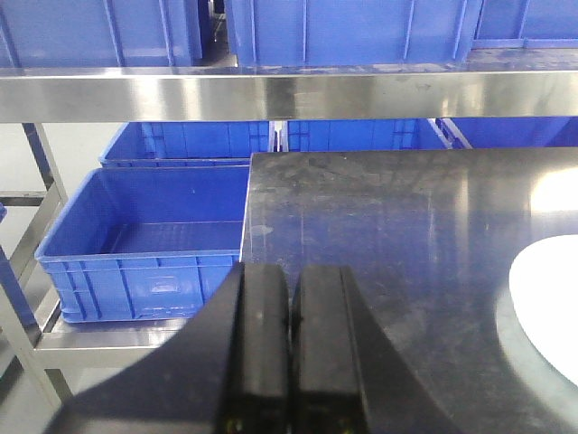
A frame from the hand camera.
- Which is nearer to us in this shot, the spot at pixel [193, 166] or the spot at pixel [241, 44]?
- the spot at pixel [241, 44]
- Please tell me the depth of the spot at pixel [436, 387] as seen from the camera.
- about 31.3 centimetres
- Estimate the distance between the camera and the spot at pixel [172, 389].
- about 6.5 centimetres
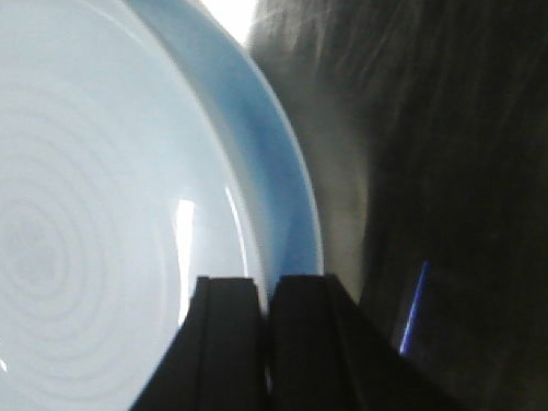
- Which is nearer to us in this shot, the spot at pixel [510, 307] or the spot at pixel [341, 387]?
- the spot at pixel [341, 387]
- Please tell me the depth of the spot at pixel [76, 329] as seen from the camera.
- about 16.2 centimetres
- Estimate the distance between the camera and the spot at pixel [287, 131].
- about 16.1 centimetres
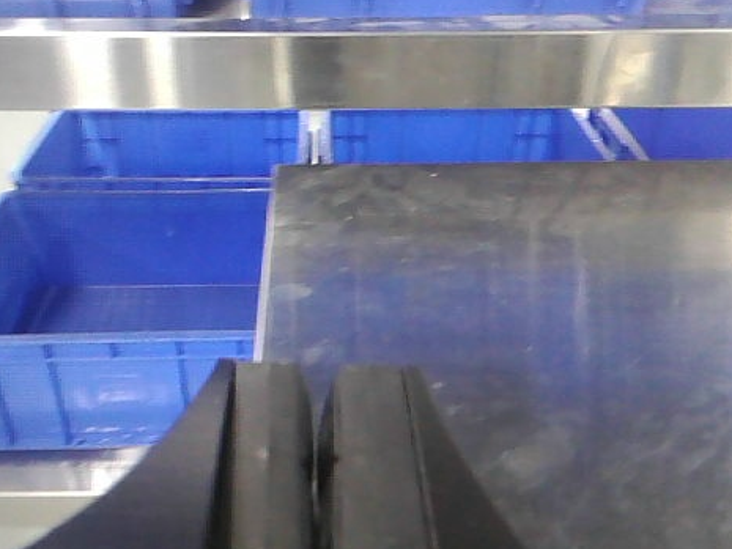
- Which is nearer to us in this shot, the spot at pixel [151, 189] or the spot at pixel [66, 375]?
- the spot at pixel [66, 375]
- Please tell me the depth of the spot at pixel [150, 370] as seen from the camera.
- about 89.1 centimetres
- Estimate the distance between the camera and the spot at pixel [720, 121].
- about 124.9 centimetres
